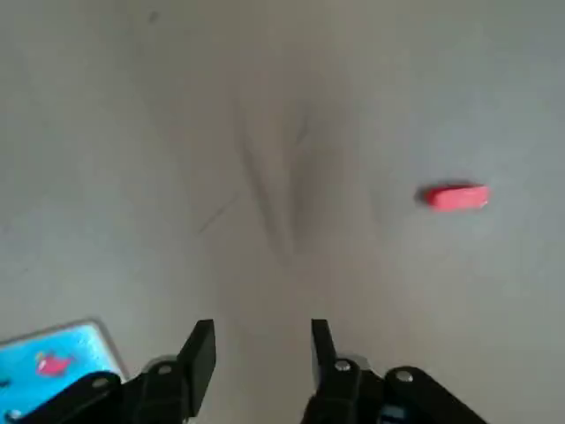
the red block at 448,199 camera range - 0.21m.
